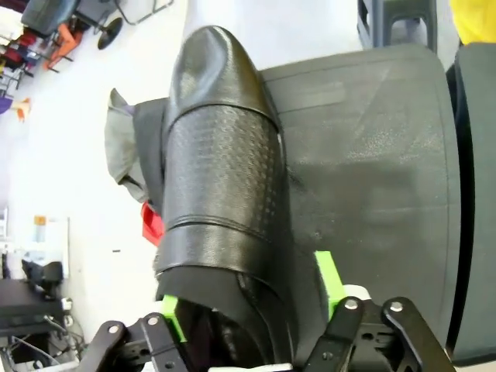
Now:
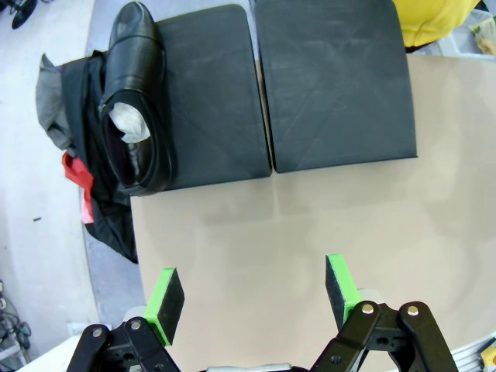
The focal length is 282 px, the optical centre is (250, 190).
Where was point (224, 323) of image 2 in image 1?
out of view
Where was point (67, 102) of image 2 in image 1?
[141, 155]
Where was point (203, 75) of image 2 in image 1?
[361, 199]
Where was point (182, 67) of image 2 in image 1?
[319, 175]
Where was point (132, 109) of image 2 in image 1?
hidden
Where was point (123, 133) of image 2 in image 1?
hidden
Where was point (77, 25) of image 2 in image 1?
[168, 50]
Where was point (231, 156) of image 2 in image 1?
hidden
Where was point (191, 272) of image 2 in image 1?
out of view
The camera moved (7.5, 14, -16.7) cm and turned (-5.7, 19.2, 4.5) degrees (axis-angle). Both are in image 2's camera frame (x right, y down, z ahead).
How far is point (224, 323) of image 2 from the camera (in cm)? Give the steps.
Same point in image 1: out of view, so can't triangulate
Depth ≈ 44.9 cm
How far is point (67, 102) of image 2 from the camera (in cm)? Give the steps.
Same point in image 1: (141, 155)
Lens distortion: too large to triangulate
Depth ≈ 66.7 cm
